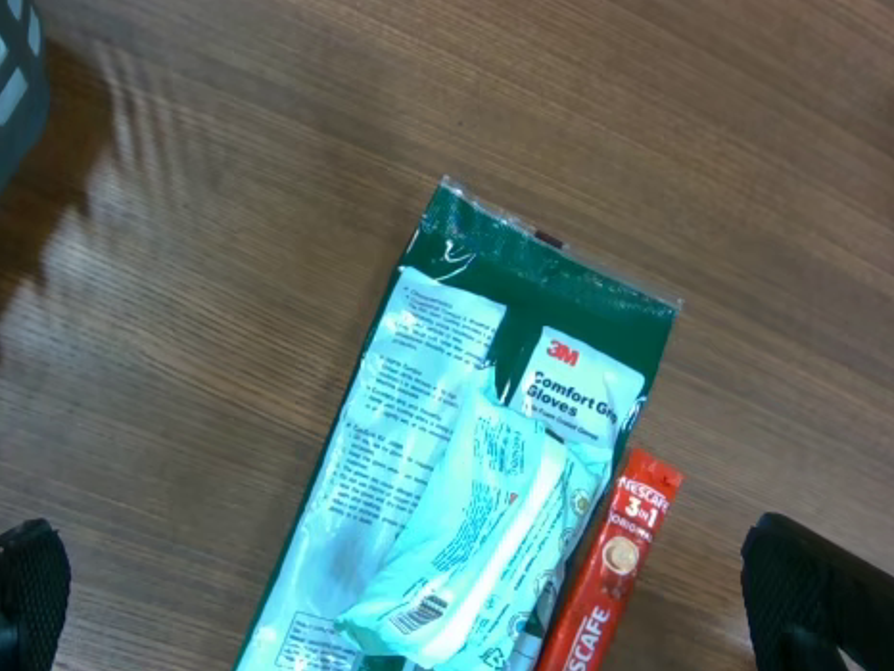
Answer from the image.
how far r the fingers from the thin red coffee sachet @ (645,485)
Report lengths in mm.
around 240 millimetres
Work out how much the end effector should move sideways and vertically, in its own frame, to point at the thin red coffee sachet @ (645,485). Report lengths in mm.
111 millimetres to the right and 128 millimetres down
